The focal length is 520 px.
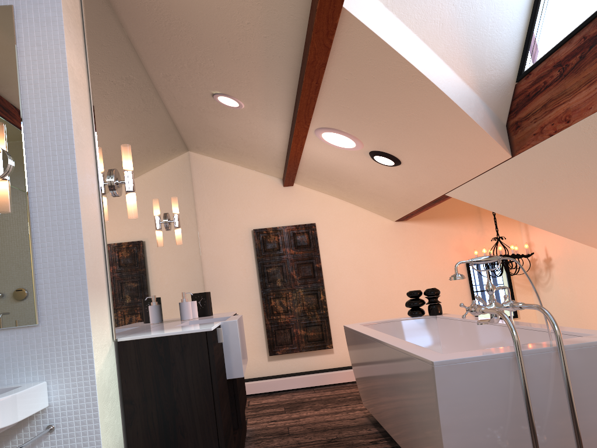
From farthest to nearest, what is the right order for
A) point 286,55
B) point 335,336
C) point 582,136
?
point 335,336, point 286,55, point 582,136

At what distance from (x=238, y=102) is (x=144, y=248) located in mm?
1370

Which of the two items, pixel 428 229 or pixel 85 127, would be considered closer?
pixel 85 127

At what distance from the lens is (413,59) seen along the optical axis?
7.79 ft

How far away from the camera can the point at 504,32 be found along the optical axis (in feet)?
8.38

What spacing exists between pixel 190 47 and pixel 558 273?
3.93 metres

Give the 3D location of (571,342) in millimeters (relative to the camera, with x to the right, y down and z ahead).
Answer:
(1016, 364, 1921)

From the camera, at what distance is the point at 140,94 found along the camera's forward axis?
314cm

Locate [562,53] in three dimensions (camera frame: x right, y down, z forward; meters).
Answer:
(1.19, -0.86, 2.33)

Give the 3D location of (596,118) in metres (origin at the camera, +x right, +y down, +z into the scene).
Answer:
(1.25, -0.53, 2.17)

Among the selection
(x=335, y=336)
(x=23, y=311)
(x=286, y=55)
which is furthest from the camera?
(x=335, y=336)

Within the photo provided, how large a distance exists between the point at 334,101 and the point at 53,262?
6.17 feet

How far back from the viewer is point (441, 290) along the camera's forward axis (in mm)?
5382

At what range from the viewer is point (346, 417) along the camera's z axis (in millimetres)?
3778

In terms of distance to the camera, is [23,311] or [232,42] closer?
[23,311]

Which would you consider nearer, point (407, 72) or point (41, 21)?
point (41, 21)

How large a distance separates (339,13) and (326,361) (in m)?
3.79

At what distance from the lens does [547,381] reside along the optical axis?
189cm

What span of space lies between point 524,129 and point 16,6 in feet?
7.82

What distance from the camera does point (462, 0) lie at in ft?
7.89

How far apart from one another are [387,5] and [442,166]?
1.35m

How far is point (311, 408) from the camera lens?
419 cm

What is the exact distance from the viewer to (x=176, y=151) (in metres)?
4.44
